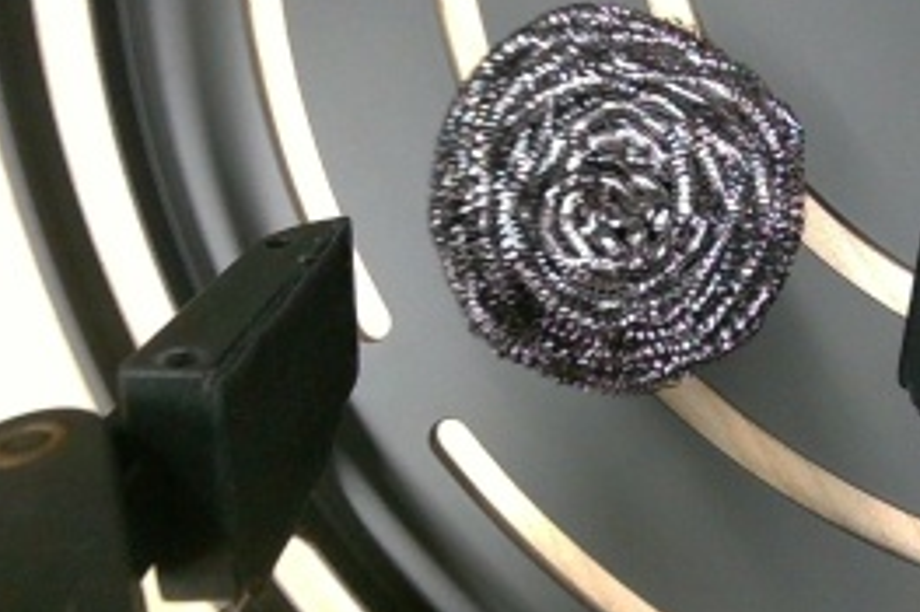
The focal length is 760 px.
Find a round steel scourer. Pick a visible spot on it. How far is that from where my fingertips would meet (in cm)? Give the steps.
Where the fingertips would meet: at (615, 250), depth: about 11.2 cm
Round steel scourer: at (613, 215), depth: about 11.2 cm
Ahead = object depth - fingertip depth = 11.2 - 11.2 = 0.0 cm
Right of the fingertips: about 0.0 cm
Down from the fingertips: about -0.5 cm
Total distance = sqrt(ahead^2 + right^2 + down^2) = sqrt(0.0^2 + 0.0^2 + (-0.5)^2) = 0.5 cm
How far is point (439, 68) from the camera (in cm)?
15.4
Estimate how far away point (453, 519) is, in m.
0.153
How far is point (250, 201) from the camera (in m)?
0.156
